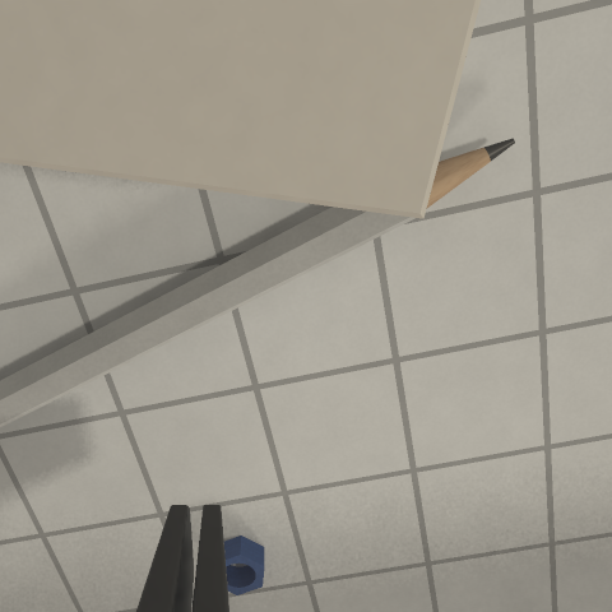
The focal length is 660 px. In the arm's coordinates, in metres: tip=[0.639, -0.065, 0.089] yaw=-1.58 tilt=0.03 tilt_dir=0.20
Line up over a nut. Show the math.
Nut: pixel (244, 574)
Going straight down, the gripper lands at: (214, 391)
Error right in the picture ≈ 0.006 m
Error up in the picture ≈ -0.056 m
Picture right, in the arm's axes = (cos(yaw), sin(yaw)) = (cos(-1.58), sin(-1.58)) = (-0.009, -1.000)
Picture up, in the arm's axes = (-sin(yaw), cos(yaw)) = (1.000, -0.009)
Move = error right × picture right + error up × picture up = 0.006 × (-0.009, -1.000) + (-0.056) × (1.000, -0.009) = (-0.056, -0.005) m
New position = tip + move = (0.639, -0.065) + (-0.056, -0.005) = (0.583, -0.070) m
Distance to move = √((-0.056)² + (-0.005)²) = 0.056 m
Lined up already (within 0.02 m)? 0.056 ≥ 0.02, so no
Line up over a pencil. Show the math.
Pencil: pixel (165, 320)
Going straight down, the gripper lands at: (214, 391)
Error right in the picture ≈ -0.009 m
Error up in the picture ≈ 0.024 m
Picture right, in the arm's axes = (cos(yaw), sin(yaw)) = (cos(-1.58), sin(-1.58)) = (-0.009, -1.000)
Picture up, in the arm's axes = (-sin(yaw), cos(yaw)) = (1.000, -0.009)
Move = error right × picture right + error up × picture up = -0.009 × (-0.009, -1.000) + 0.024 × (1.000, -0.009) = (0.024, 0.009) m
New position = tip + move = (0.639, -0.065) + (0.024, 0.009) = (0.663, -0.056) m
Distance to move = √(0.024² + 0.009²) = 0.026 m
Lined up already (within 0.02 m)? 0.026 ≥ 0.02, so no
